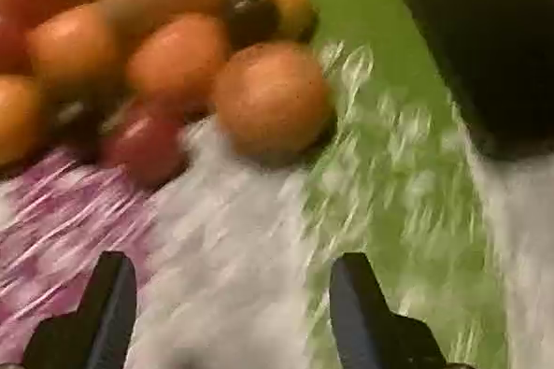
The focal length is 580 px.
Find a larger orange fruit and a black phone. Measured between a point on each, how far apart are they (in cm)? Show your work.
Larger orange fruit: pixel (273, 98), depth ≈ 18.8 cm
Black phone: pixel (498, 27), depth ≈ 22.3 cm
Offset in the image plane ≈ 10.7 cm
Depth offset = 22.3 − 18.8 = 3.5 cm
Distance = √(offset in the image plane² + depth offset²) = √(10.7² + 3.5²) = 11.3 cm
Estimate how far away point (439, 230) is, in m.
0.174
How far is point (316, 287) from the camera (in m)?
0.170
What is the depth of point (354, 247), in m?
0.176
